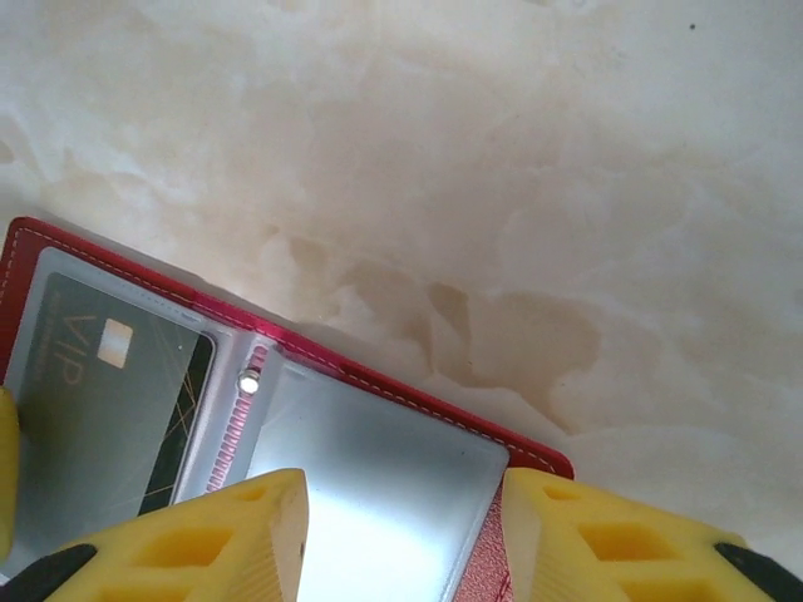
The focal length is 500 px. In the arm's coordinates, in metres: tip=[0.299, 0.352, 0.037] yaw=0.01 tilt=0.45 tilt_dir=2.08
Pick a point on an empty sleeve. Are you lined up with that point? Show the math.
Empty sleeve: pixel (378, 491)
Going straight down, the gripper lands at: (426, 451)
Gap right in the picture ≈ -0.011 m
Gap up in the picture ≈ -0.011 m
Picture right, in the arm's axes = (cos(yaw), sin(yaw)) = (cos(0.01), sin(0.01)) = (1.000, 0.010)
Picture up, in the arm's axes = (-sin(yaw), cos(yaw)) = (-0.010, 1.000)
Move = gap right · picture right + gap up · picture up = -0.011 · (1.000, 0.010) + (-0.011) · (-0.010, 1.000) = (-0.011, -0.011) m
Target = tip + move = (0.299, 0.352) + (-0.011, -0.011) = (0.288, 0.341) m
Length of the move = √((-0.011)² + (-0.011)²) = 0.016 m
Lined up (within 0.02 m)? 0.016 < 0.02, so yes
